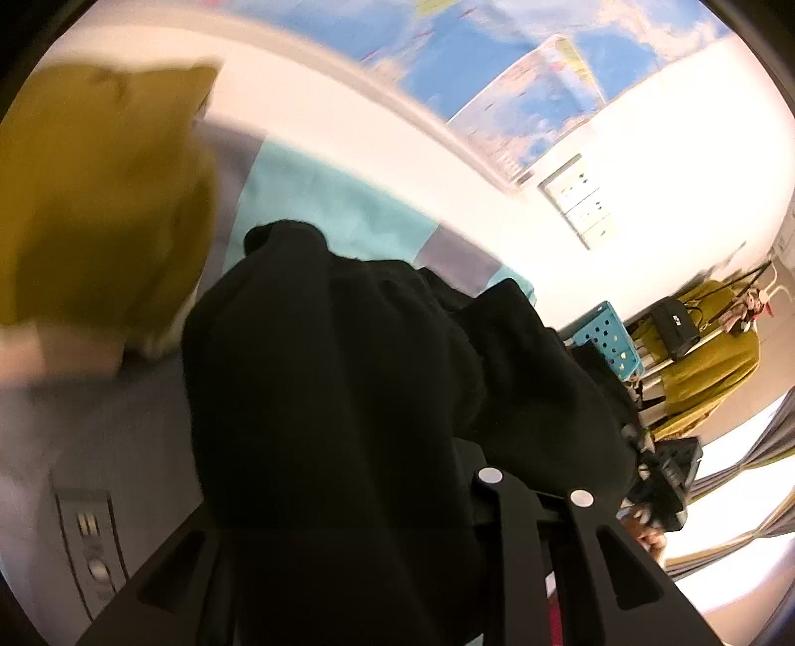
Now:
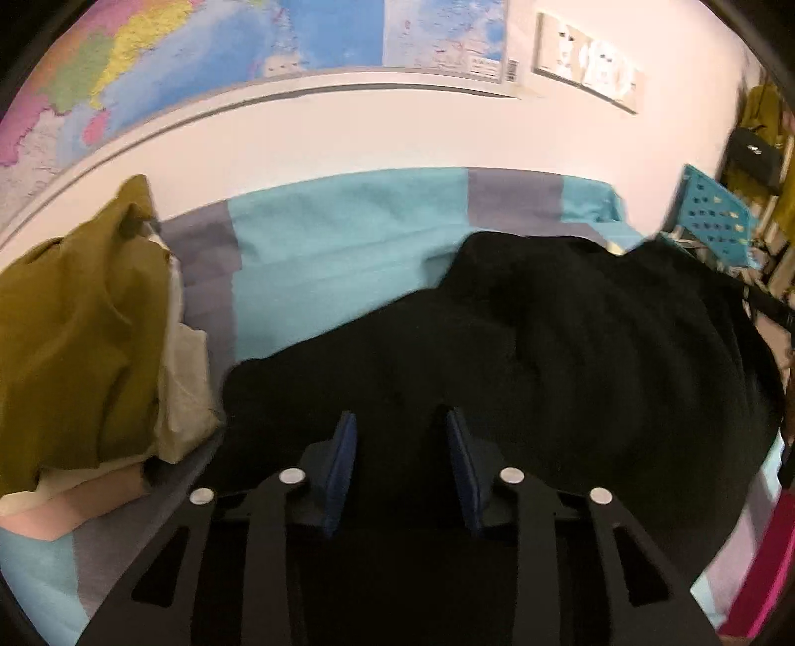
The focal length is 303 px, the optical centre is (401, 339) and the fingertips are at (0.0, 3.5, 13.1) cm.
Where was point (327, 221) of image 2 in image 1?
[323, 204]
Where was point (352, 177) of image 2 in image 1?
[361, 183]
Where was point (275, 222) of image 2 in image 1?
[285, 181]
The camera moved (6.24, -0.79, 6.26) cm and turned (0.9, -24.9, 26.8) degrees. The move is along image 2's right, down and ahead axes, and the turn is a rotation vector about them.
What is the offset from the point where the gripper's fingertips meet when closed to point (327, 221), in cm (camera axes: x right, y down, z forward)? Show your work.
Same point in image 1: (323, 204)
Lens distortion: too large to triangulate
Estimated depth ≈ 27.8 cm
Right of the camera ≈ -7.3 cm
Down from the camera ≈ -11.7 cm
Offset = (right, down, depth) − fingertips = (-7.3, -11.7, 27.8) − (0.0, 3.5, 13.1) = (-7.3, -15.2, 14.7) cm
Would closing now pinch that exact spot? no
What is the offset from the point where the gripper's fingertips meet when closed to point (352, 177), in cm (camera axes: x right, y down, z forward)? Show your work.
Same point in image 1: (361, 183)
Lens distortion: too large to triangulate
Estimated depth ≈ 27.0 cm
Right of the camera ≈ -4.9 cm
Down from the camera ≈ -16.2 cm
Offset = (right, down, depth) − fingertips = (-4.9, -16.2, 27.0) − (0.0, 3.5, 13.1) = (-4.9, -19.7, 13.9) cm
Would closing now pinch that exact spot? no
